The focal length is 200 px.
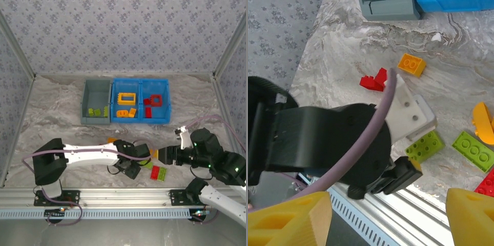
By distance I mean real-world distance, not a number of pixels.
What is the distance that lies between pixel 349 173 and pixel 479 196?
0.08 meters

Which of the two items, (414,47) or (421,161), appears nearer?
(421,161)

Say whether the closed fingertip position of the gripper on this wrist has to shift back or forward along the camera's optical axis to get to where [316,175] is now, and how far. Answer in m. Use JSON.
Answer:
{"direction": "forward", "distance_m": 0.051}

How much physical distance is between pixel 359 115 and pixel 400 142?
0.26 meters

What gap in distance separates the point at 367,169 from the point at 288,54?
74.9cm

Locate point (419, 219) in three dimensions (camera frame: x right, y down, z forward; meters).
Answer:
(0.082, 0.163, 0.332)

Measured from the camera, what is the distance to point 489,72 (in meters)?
0.30

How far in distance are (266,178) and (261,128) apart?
65.3 centimetres

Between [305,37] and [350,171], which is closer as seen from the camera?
[350,171]

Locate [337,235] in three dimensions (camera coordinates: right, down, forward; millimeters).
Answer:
(-75, 251, 450)

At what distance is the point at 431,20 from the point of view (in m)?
0.40

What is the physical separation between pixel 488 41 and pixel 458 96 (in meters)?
0.10

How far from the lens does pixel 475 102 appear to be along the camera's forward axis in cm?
30.9

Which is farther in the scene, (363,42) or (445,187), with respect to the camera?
(363,42)

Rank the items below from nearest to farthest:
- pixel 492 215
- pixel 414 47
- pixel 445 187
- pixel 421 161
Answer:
pixel 492 215 → pixel 445 187 → pixel 421 161 → pixel 414 47

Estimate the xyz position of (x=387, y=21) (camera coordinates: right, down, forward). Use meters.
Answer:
(0.041, -0.247, 0.484)

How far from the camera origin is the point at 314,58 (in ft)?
2.22

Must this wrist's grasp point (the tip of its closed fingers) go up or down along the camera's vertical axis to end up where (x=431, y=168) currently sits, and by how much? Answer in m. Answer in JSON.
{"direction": "down", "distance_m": 0.042}

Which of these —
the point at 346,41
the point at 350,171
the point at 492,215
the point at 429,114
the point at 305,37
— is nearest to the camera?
the point at 492,215

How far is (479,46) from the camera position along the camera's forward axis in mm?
323

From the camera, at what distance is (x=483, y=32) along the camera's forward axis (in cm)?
32.3

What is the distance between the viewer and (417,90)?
38.7 centimetres

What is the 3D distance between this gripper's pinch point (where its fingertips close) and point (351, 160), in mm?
38

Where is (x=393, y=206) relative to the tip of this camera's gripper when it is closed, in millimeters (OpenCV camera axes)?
(35, 119, 276)

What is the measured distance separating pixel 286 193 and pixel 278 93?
0.54 meters

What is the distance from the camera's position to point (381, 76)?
416 mm

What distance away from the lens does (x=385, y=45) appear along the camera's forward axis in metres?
0.47
